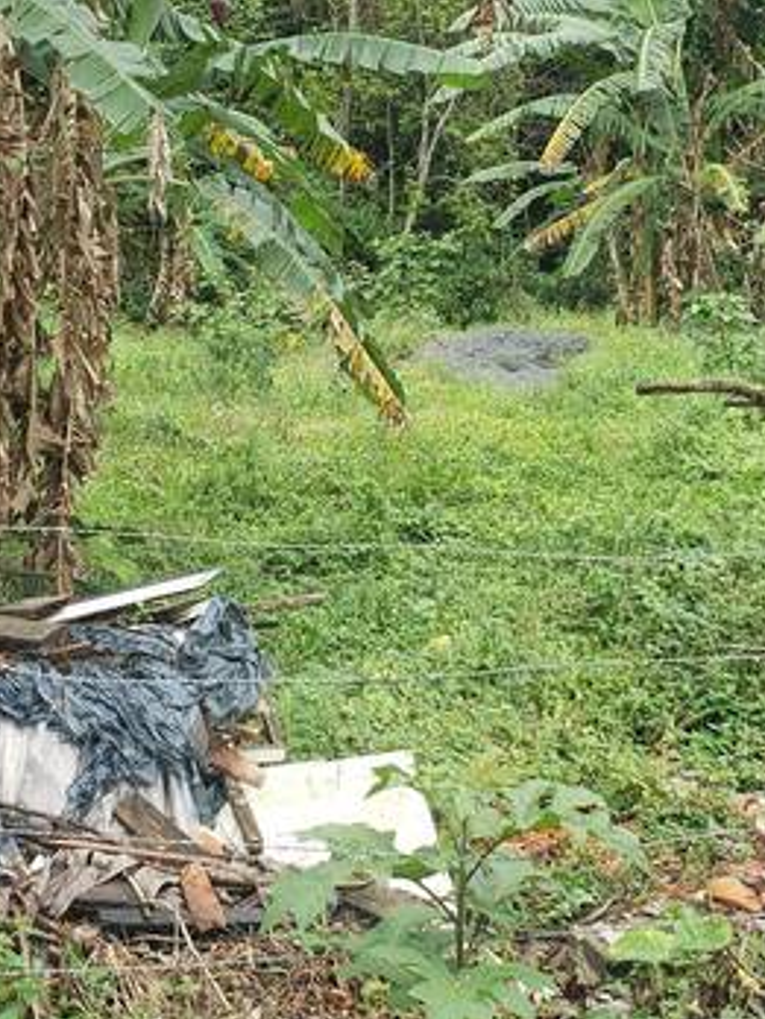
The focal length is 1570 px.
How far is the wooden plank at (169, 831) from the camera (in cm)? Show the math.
Opposite edges: (116, 802), (223, 856)
Actual span ≈ 34.6 cm
Apparent span = √((223 − 116)² + (856 − 802)²) = 120 px
Depth = focal length × actual span ÷ apparent span = 1570 × 34.6 ÷ 120 = 452.7 cm
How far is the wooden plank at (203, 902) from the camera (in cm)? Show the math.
Opposite edges: (187, 863), (214, 931)
Actual span ≈ 19.2 cm
Apparent span = √((214 − 187)² + (931 − 863)²) = 73 px
Depth = focal length × actual span ÷ apparent span = 1570 × 19.2 ÷ 73 = 412.9 cm
